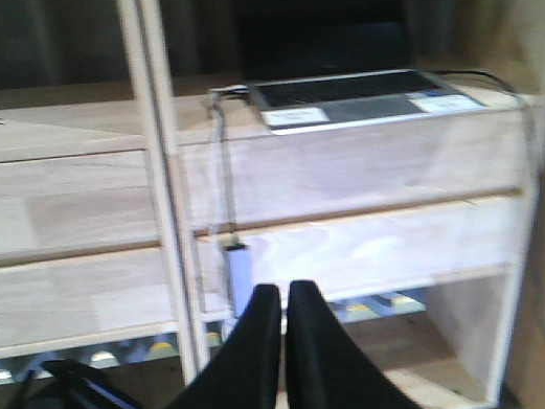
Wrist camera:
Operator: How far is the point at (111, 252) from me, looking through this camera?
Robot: Roughly 0.762 m.
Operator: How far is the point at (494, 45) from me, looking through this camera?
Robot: Roughly 0.886 m.
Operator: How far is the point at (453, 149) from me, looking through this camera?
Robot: Roughly 0.793 m.
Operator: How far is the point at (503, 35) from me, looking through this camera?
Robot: Roughly 0.855 m.
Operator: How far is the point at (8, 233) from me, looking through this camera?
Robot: Roughly 0.720 m.
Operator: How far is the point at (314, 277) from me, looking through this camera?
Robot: Roughly 0.848 m.
